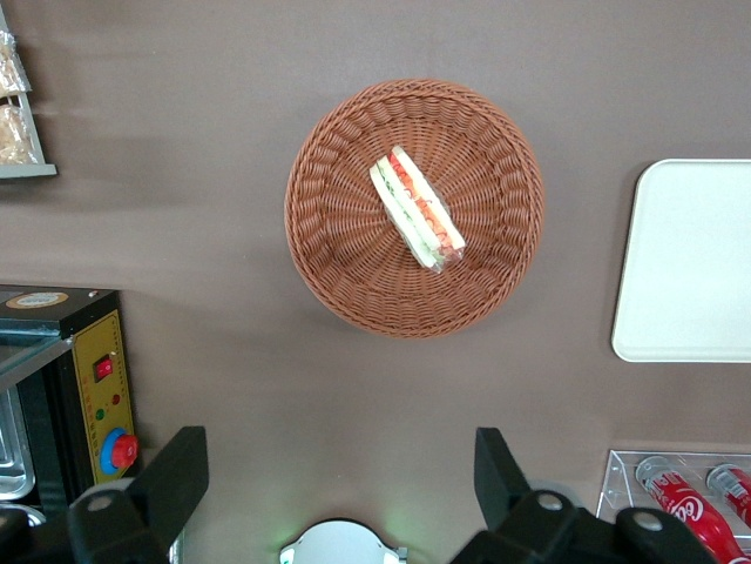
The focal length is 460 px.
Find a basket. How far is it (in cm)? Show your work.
Location: (340, 276)
Endpoints: (285, 209), (542, 209)
Apparent size = 542 - 285 = 257 px
Physical size ~ 28.9 cm
Depth = focal length * physical size / apparent size = 460 * 28.9 / 257 = 51.7 cm
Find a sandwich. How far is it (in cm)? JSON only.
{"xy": [417, 210], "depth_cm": 47.0}
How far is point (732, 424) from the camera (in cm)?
65.0
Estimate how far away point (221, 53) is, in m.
0.519
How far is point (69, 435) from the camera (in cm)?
51.5
